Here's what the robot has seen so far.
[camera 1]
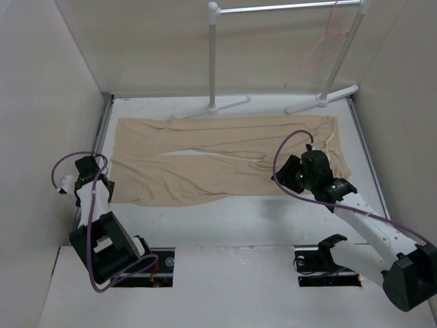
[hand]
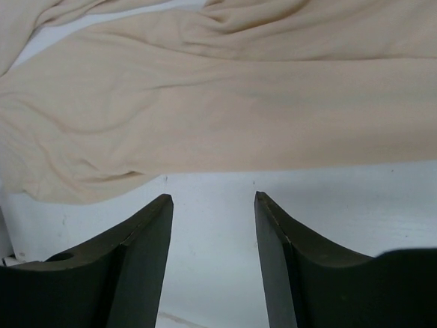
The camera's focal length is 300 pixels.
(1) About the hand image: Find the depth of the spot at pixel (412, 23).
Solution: 171 mm.
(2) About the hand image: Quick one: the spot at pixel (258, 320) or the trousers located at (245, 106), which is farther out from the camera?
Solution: The spot at pixel (258, 320).
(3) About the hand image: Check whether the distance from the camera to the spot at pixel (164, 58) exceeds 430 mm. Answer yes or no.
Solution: No.
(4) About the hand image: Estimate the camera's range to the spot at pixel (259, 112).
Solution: 241 mm.
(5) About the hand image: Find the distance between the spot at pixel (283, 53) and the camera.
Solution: 219 mm.
